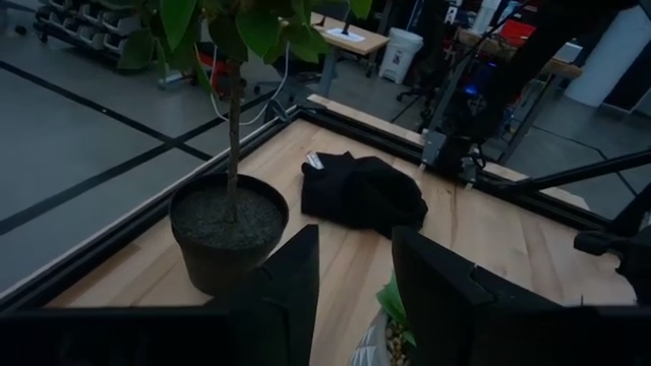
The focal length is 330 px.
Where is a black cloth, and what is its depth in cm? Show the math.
Position in the image: (358, 193)
Edges: (304, 176), (427, 210)
Size in pixels = √((427 - 304)² + (210 - 176)²) = 128 px
True size ≈ 21.5 cm
Depth = focal length · true size / size in pixels = 330 · 21.5 / 128 = 55.4 cm
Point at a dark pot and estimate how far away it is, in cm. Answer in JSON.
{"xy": [218, 265], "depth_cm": 31.4}
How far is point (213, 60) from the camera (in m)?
2.873
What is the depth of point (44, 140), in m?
1.876
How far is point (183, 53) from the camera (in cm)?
19.2
